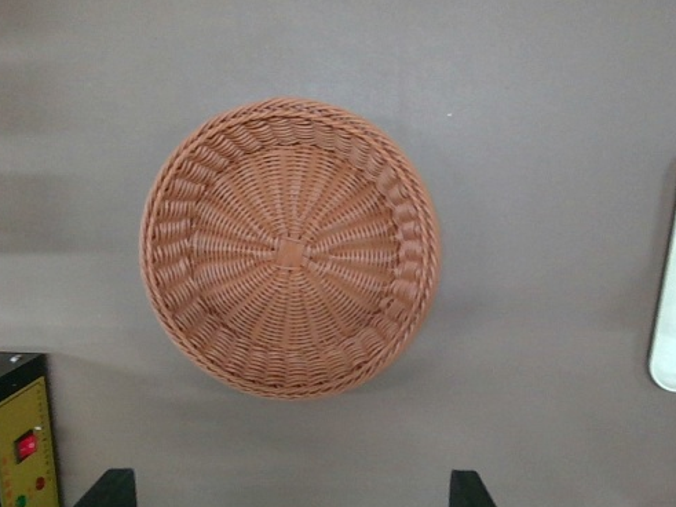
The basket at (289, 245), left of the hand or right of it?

left

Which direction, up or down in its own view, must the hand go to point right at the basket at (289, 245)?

up

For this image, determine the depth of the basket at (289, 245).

~56.0 cm

